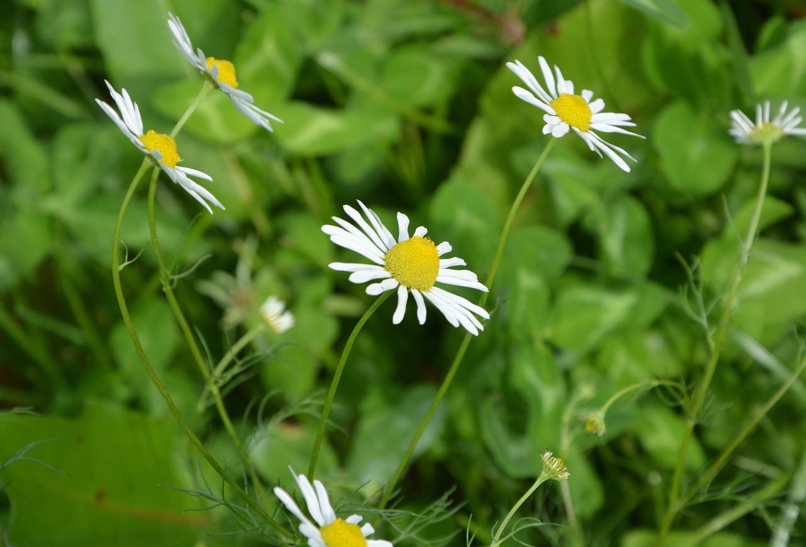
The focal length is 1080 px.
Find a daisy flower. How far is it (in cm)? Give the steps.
Location: (405, 267)
Edge pixels: (333, 218), (489, 317)
Apparent size = √((489 - 333)² + (317 - 218)²) = 185 px
Real size ≈ 2.6 cm
Depth = focal length × real size / apparent size = 1080 × 2.6 / 185 = 15.2 cm
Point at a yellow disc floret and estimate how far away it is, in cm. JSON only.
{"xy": [414, 263], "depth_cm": 15.0}
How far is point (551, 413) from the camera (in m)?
0.22
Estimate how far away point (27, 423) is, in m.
0.22
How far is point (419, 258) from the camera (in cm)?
15.1
